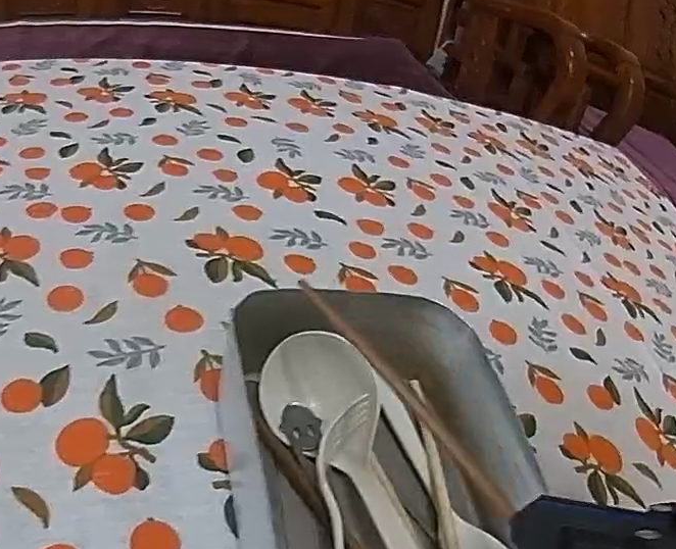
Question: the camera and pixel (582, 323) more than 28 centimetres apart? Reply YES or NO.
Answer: YES.

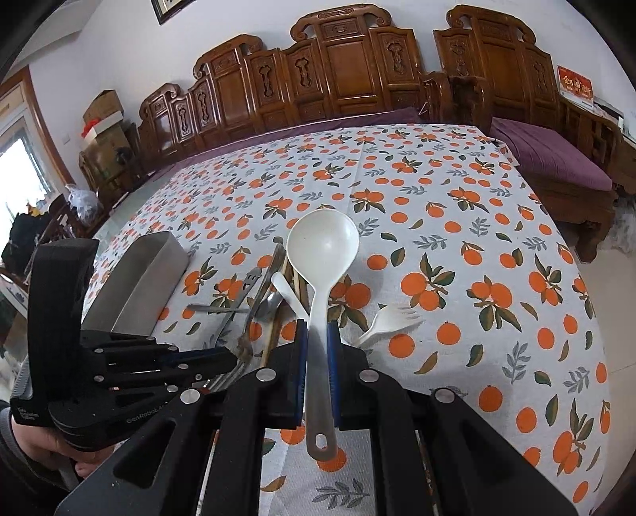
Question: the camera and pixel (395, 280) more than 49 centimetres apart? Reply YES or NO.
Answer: NO.

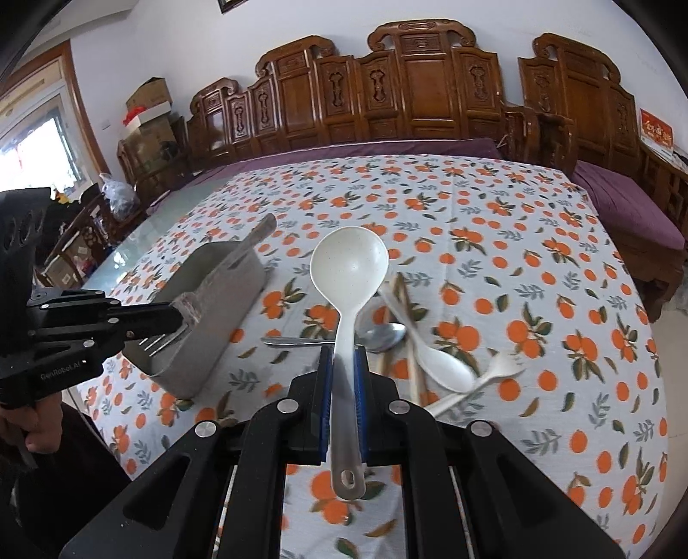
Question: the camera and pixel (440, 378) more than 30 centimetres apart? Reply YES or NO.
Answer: NO.

